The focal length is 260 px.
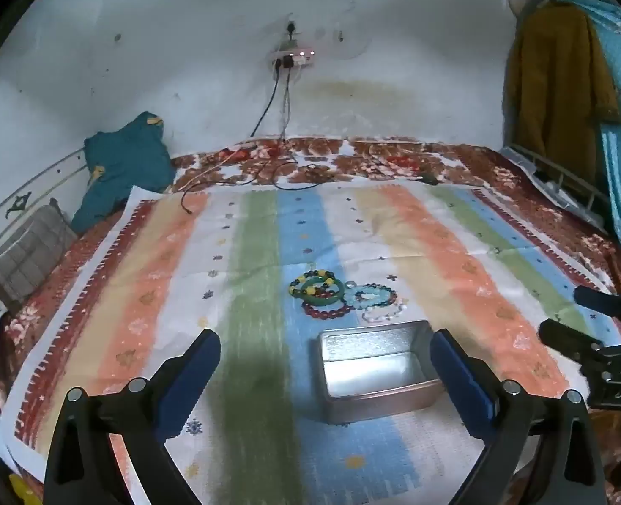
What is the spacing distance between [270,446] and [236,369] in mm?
114

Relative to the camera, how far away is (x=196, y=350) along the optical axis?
0.091m

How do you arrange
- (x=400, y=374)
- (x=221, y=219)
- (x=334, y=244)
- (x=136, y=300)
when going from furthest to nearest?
(x=221, y=219), (x=334, y=244), (x=136, y=300), (x=400, y=374)

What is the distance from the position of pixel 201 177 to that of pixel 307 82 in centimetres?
57.3

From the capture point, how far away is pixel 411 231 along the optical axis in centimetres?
59.1

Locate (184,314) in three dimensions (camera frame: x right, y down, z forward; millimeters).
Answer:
(-209, 100, 385)

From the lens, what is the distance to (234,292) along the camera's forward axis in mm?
430

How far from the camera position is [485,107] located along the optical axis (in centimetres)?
97.2

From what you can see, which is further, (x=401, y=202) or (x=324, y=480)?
(x=401, y=202)

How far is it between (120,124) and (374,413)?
1412 mm

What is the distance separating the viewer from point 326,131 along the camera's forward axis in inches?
41.36

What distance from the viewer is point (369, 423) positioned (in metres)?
0.245

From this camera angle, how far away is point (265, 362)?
31.8 cm

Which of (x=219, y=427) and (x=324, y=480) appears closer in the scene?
(x=324, y=480)

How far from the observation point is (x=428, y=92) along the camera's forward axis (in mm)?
952

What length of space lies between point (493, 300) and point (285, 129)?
0.996 m

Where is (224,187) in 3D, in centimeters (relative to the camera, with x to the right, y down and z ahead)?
(-28.7, -21.8, 81.6)

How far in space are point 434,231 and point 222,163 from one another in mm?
798

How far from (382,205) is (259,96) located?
0.705 metres

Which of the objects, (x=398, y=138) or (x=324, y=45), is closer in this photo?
(x=324, y=45)

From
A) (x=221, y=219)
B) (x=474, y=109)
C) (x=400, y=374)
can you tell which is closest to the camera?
(x=400, y=374)

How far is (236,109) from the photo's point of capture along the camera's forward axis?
3.128 feet

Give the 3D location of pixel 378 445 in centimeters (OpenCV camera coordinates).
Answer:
(7.1, 20.9, 21.8)
